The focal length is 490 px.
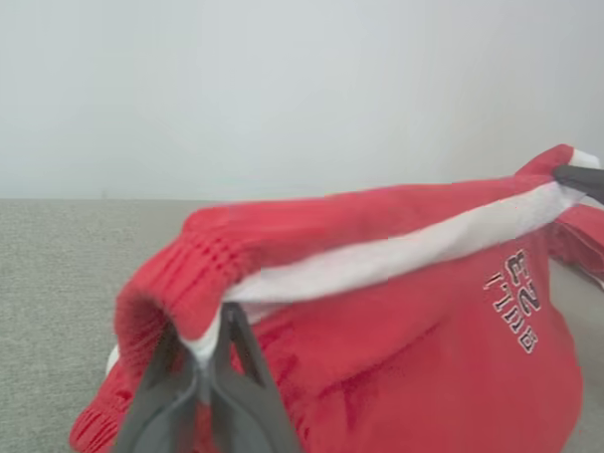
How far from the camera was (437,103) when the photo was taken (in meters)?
0.744

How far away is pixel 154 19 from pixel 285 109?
0.623ft

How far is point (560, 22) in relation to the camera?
2.581 feet

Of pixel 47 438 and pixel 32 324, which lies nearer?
pixel 47 438

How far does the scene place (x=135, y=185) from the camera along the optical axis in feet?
1.835

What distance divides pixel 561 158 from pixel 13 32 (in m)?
0.460

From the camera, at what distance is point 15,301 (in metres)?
0.222

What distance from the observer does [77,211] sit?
1.132 feet

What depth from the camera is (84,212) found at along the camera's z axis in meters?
0.344

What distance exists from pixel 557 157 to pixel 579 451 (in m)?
0.177

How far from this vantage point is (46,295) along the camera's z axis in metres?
0.234

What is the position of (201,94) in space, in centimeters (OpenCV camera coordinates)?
(-11.4, -14.9, 55.8)

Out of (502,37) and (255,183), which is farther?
(502,37)

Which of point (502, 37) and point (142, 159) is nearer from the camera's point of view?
point (142, 159)

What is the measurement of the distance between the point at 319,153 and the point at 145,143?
9.42 inches

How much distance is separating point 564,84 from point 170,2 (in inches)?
24.79

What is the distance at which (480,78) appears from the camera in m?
0.762

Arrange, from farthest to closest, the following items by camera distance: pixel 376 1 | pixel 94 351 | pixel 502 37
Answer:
pixel 502 37, pixel 376 1, pixel 94 351

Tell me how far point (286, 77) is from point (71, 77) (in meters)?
0.249

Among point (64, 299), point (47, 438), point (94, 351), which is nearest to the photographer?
point (47, 438)

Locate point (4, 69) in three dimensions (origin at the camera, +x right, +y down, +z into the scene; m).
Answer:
(-0.284, -0.156, 0.439)

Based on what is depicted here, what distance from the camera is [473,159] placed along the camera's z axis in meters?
0.834

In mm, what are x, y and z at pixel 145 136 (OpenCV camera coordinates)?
(-176, -103, 543)
